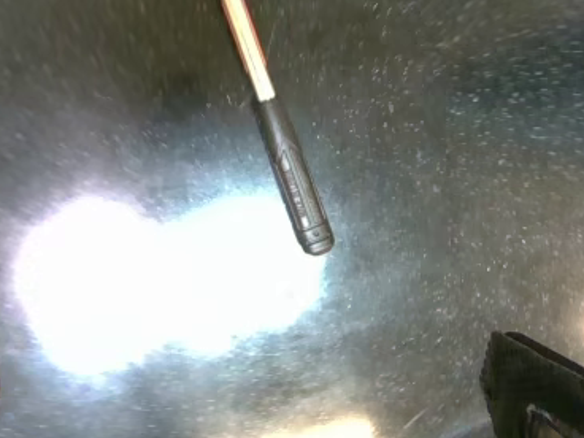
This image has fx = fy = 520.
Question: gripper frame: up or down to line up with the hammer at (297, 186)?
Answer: down

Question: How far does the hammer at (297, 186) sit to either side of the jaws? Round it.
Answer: 1 in right

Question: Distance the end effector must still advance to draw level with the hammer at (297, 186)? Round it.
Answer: 6 in

